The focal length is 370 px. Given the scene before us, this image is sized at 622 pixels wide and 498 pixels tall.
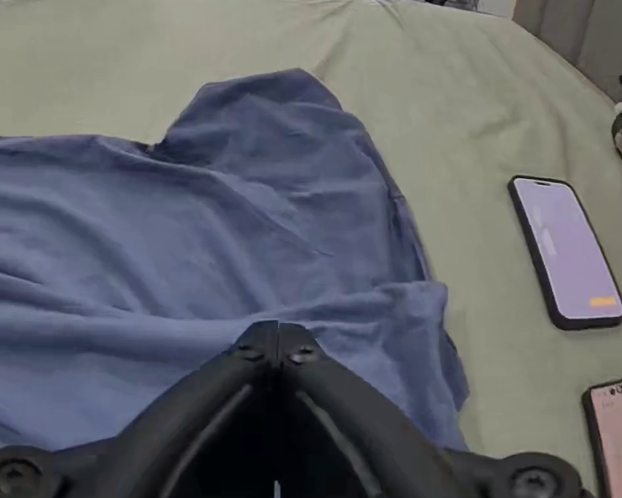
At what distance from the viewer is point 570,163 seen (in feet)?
1.198

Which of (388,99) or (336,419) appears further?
(388,99)

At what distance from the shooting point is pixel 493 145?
0.372 meters

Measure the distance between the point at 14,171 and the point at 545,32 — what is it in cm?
100.4

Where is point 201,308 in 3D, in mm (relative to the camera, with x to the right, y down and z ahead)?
(-65, 37, 219)

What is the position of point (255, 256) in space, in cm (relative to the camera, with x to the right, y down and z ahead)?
(-3.6, 0.5, 24.6)

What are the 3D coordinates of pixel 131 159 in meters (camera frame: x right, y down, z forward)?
(-0.147, -0.069, 0.278)

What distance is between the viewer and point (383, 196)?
27.3cm

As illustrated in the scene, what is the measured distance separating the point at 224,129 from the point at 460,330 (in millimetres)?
241

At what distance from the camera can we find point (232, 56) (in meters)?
0.456

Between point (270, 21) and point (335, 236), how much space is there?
502mm

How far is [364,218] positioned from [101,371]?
0.643 feet

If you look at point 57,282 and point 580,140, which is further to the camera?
point 580,140

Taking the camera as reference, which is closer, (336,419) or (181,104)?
(336,419)

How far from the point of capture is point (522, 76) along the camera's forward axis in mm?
511

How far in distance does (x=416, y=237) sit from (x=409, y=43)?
17.49 inches

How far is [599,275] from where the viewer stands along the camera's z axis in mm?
260

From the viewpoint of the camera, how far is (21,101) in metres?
0.346

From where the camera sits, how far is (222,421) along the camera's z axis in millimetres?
75

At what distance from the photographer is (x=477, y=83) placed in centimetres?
47.0

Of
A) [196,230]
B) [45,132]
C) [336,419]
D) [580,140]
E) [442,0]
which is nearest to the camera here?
[336,419]

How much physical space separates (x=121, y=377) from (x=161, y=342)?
32mm

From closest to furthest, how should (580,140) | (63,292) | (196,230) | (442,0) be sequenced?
(63,292) < (196,230) < (580,140) < (442,0)
